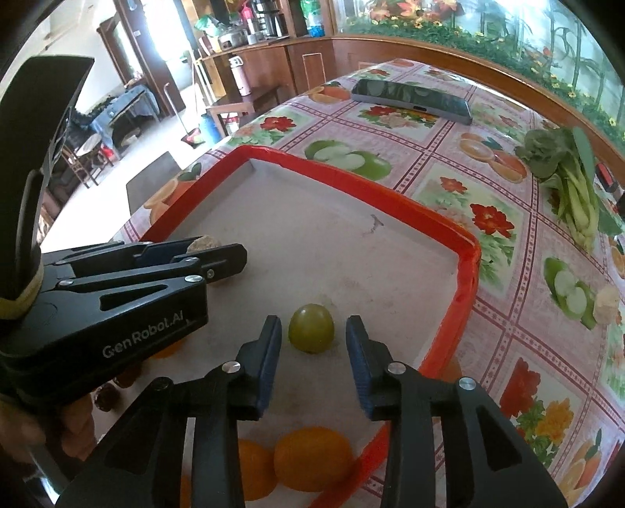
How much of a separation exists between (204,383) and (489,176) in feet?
0.861

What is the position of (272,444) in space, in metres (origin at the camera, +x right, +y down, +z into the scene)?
(-0.020, 0.099, 0.100)

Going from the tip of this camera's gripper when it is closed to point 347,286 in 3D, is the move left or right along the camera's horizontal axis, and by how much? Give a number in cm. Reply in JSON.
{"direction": "right", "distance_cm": 2.1}

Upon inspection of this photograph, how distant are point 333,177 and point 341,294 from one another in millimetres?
79

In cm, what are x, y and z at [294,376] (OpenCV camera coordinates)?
(-0.9, 6.3, 11.9)

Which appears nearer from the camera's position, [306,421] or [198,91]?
[306,421]

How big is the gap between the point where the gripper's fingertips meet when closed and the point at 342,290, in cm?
2.9

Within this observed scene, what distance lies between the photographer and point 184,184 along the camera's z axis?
0.213 metres

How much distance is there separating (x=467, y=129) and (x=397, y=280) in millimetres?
235

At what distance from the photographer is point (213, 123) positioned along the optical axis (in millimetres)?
1359

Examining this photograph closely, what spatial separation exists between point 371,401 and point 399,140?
0.761ft

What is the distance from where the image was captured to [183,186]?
0.211m

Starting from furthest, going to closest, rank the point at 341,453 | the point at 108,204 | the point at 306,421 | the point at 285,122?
the point at 108,204 → the point at 285,122 → the point at 306,421 → the point at 341,453

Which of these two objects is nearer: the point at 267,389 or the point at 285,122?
the point at 267,389

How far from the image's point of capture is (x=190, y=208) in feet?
0.586

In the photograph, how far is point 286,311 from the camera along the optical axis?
0.139 meters

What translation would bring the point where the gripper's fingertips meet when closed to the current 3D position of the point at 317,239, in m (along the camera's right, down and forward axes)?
(0.004, -0.051, 0.032)

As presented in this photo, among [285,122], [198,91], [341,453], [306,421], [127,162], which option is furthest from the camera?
[127,162]

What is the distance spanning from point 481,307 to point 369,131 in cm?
20.1

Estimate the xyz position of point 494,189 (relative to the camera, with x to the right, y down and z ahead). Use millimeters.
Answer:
(168, -65, 165)

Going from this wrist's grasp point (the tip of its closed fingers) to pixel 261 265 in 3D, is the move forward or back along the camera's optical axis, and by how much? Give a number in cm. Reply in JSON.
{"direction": "forward", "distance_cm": 2.8}

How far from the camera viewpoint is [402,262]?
14.3 cm

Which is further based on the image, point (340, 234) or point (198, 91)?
point (198, 91)

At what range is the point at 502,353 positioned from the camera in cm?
10.4

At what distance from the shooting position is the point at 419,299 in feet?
0.426

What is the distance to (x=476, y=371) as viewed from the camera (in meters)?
0.104

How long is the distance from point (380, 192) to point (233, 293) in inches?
4.46
